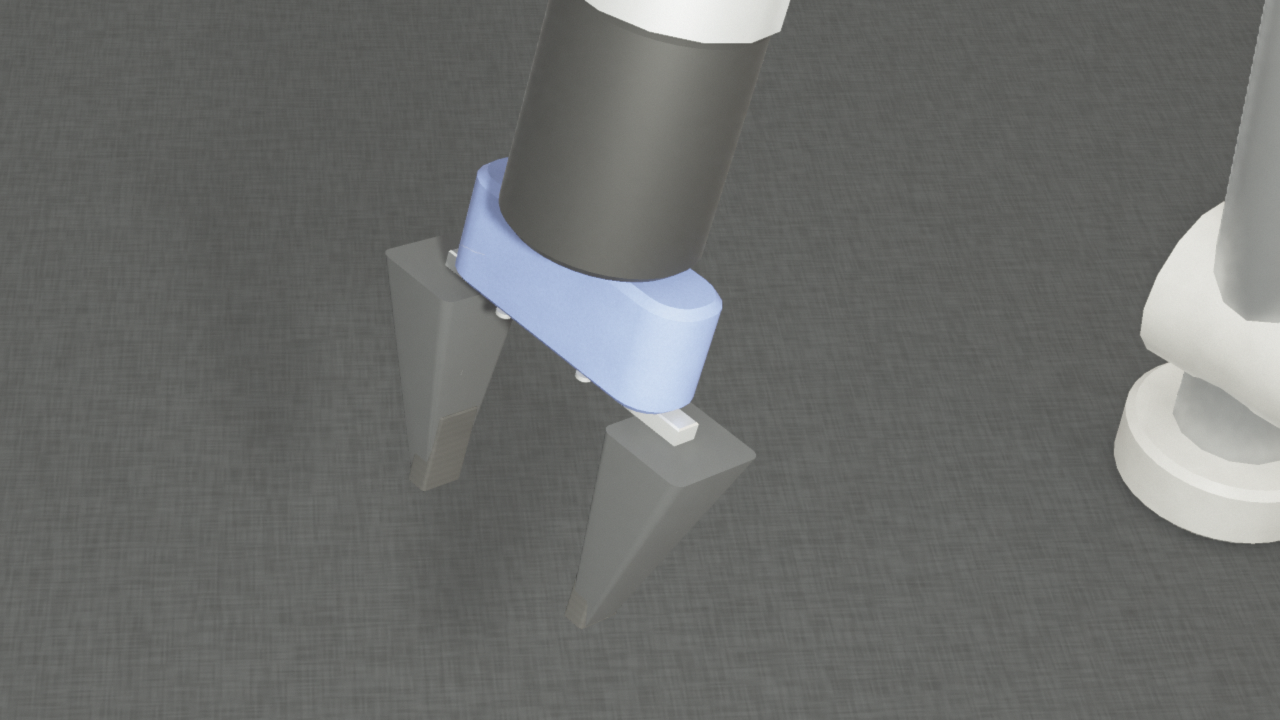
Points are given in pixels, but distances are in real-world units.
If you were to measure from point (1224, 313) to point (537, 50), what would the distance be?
556 millimetres

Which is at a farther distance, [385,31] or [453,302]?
[385,31]

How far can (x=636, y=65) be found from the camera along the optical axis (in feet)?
1.915

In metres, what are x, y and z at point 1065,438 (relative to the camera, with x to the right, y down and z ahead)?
(0.217, 0.040, 1.178)

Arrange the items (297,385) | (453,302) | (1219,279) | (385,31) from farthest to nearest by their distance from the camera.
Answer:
(385,31)
(297,385)
(1219,279)
(453,302)

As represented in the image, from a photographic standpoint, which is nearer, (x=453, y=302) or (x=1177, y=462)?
(x=453, y=302)

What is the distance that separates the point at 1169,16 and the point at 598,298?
3.225 feet

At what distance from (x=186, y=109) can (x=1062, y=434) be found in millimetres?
536

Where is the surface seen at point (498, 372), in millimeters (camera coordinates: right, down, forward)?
(-72, 6, 1180)

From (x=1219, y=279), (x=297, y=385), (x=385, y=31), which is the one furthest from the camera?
(x=385, y=31)

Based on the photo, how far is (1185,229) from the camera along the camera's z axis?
1332 millimetres

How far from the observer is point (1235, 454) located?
3.668 ft

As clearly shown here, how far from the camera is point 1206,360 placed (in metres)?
1.091

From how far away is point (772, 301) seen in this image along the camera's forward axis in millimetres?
1246

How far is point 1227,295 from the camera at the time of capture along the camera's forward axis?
1.071 metres

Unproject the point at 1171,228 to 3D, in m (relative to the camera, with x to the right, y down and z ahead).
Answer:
(0.306, -0.076, 1.331)

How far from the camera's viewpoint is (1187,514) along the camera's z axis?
1.122 m

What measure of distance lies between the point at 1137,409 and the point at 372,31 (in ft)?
1.785

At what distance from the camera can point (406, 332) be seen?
68.9cm

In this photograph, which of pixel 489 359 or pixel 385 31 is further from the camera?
pixel 385 31

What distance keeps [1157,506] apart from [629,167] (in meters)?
0.604

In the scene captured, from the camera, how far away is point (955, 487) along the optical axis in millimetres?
1142

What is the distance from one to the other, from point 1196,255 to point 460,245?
52.4cm
